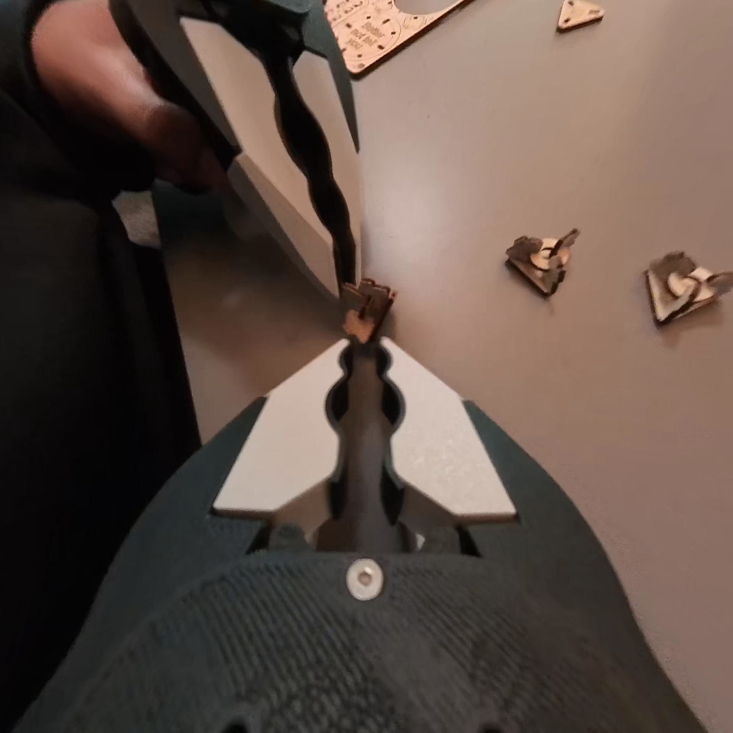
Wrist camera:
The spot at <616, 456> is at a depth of 13.0 cm.
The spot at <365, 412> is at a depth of 15.2 cm.
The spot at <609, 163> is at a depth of 17.1 cm.
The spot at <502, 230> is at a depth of 16.9 cm.
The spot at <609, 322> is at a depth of 14.6 cm.
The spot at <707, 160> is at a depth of 16.2 cm.
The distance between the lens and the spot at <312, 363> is 11.1 cm.
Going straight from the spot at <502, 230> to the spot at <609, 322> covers 7.1 cm.
